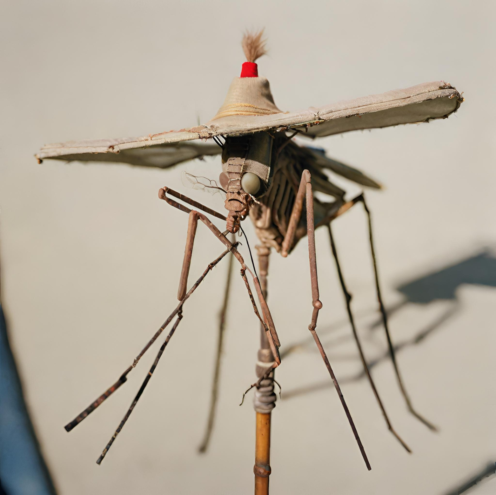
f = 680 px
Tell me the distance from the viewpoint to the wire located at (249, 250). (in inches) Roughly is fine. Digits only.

34

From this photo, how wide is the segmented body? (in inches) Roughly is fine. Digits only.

4

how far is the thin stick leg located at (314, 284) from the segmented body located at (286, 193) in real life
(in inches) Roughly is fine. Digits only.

7

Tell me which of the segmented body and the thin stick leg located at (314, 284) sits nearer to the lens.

thin stick leg

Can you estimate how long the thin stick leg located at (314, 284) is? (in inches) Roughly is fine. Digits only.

14

